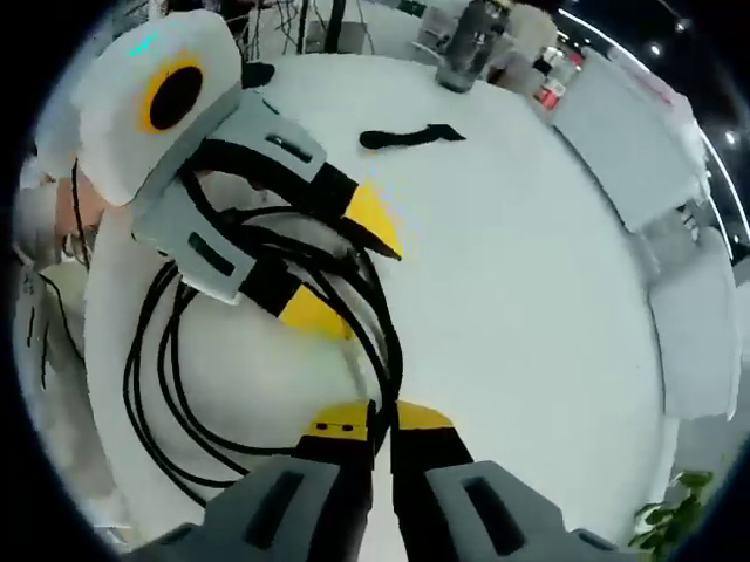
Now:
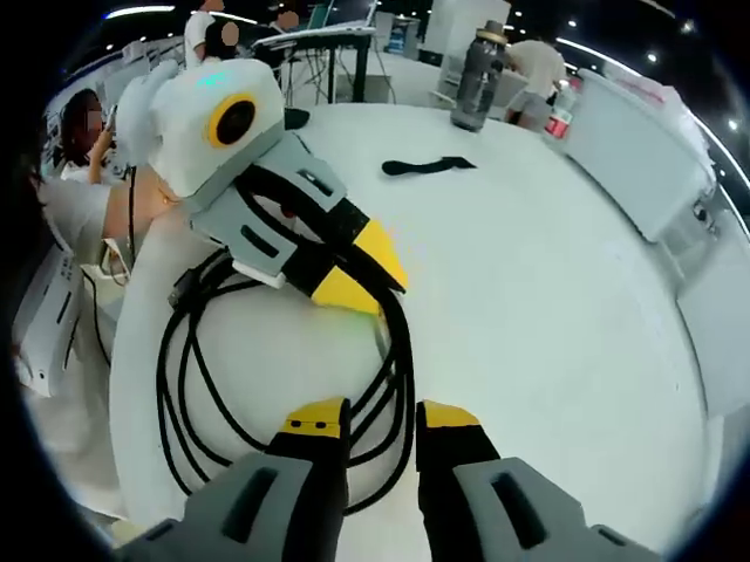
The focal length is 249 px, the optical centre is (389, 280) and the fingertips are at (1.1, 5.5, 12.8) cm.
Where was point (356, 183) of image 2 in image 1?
[335, 149]
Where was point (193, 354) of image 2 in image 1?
[167, 368]
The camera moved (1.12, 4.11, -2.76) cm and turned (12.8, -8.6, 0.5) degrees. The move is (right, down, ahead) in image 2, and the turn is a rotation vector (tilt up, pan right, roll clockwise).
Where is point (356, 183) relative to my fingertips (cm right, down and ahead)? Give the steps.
In image 1: (335, 149)
Lens distortion: too large to triangulate
Estimated depth ~ 23.5 cm
Right of the camera ~ -3.3 cm
Down from the camera ~ -9.9 cm
Offset = (right, down, depth) - fingertips = (-3.3, -9.9, 23.5) - (1.1, 5.5, 12.8) = (-4.4, -15.4, 10.7) cm
Between the fingers? no
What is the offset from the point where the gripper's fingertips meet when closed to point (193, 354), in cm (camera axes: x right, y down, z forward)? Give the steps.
In image 1: (167, 368)
Lens distortion: too large to triangulate
Estimated depth ~ 11.7 cm
Right of the camera ~ -12.5 cm
Down from the camera ~ 4.7 cm
Offset = (right, down, depth) - fingertips = (-12.5, 4.7, 11.7) - (1.1, 5.5, 12.8) = (-13.6, -0.8, -1.1) cm
Between the fingers? no
